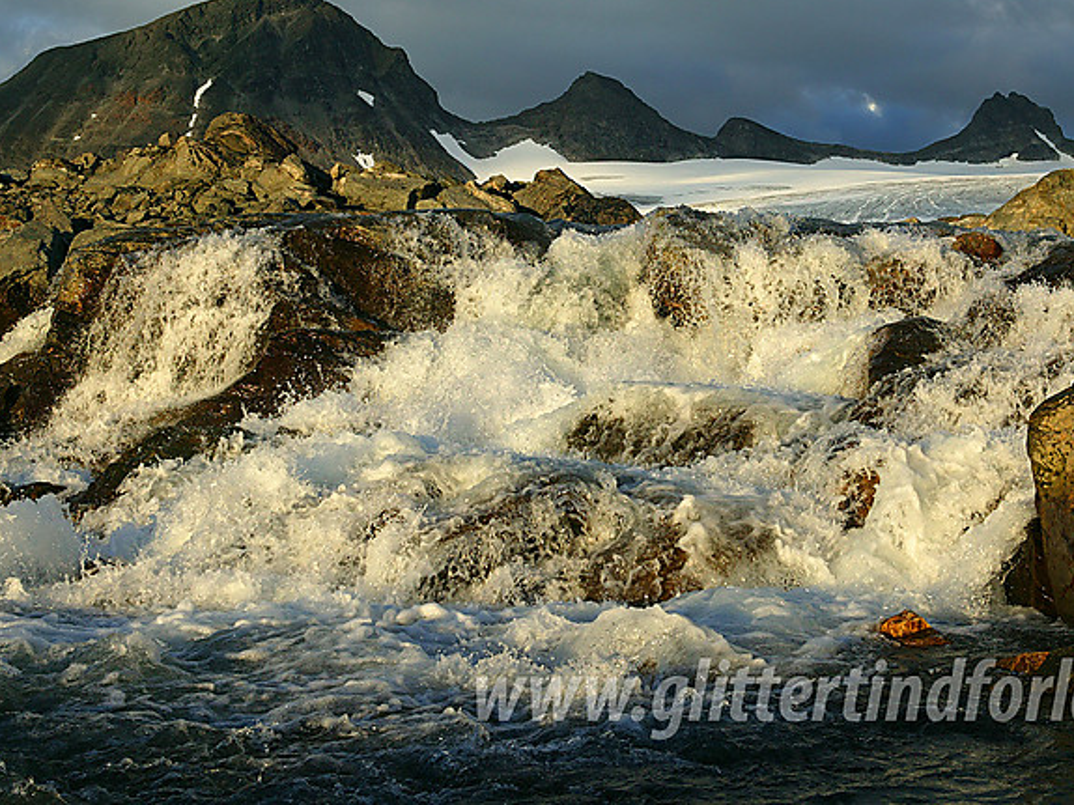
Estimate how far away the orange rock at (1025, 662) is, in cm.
660.5
